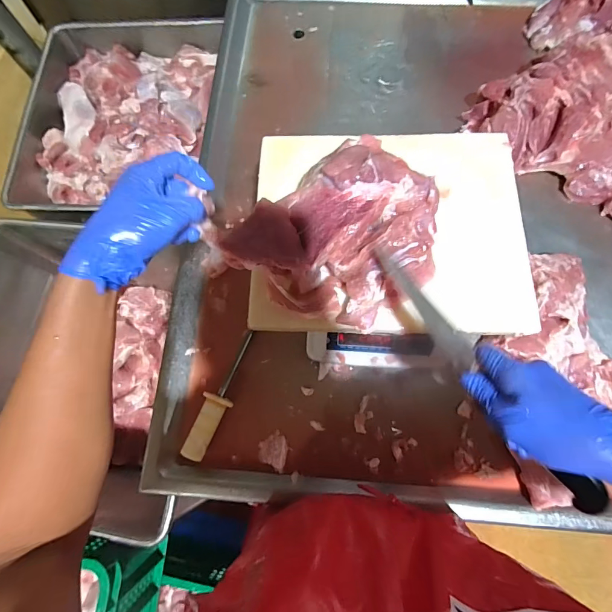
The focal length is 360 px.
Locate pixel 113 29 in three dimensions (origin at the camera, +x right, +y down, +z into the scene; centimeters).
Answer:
(-61.2, -87.8, 112.8)

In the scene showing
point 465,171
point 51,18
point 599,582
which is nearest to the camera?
point 465,171

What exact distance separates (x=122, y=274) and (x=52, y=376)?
0.094m

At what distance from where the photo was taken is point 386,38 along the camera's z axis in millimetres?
834

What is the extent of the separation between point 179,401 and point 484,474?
0.519 m

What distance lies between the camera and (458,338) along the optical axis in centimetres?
64.1

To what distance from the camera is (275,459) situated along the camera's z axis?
1.904 ft

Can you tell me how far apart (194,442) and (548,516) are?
0.555m

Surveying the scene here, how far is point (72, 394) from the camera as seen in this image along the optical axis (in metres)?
0.279

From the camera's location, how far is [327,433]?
1.957 ft

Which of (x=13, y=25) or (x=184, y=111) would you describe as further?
(x=13, y=25)

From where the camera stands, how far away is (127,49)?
1152 millimetres

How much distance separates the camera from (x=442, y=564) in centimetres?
28.2

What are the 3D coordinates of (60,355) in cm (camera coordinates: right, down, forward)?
(-19.0, 3.8, 27.5)

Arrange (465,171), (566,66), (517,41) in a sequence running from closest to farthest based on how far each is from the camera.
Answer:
(465,171) < (566,66) < (517,41)

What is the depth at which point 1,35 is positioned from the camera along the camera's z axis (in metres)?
1.366

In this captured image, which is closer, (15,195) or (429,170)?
(429,170)

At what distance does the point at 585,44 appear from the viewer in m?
0.715

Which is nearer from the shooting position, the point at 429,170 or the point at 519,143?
the point at 429,170

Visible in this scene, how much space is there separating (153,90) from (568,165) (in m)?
1.057

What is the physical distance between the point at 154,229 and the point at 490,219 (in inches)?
17.69

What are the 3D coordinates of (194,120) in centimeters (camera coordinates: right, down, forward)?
(-31.1, -51.5, 98.6)

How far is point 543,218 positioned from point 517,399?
550mm
